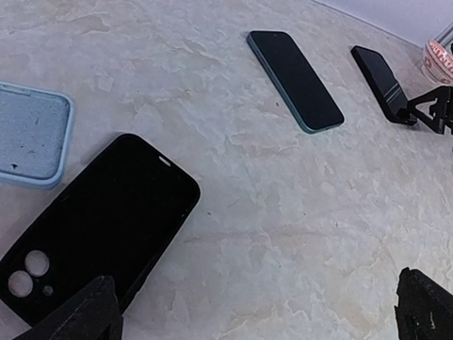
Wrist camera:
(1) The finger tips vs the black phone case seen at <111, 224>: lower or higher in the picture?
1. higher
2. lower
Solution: 2
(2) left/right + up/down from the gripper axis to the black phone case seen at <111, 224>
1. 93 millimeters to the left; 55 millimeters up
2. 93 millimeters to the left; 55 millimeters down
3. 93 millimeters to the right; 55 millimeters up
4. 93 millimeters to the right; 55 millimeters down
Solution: 2
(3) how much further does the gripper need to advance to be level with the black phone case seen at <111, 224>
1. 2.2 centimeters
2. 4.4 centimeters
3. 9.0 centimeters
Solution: 3
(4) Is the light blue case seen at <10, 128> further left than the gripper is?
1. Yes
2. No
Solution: 1
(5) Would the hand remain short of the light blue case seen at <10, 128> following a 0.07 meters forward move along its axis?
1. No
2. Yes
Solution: 2
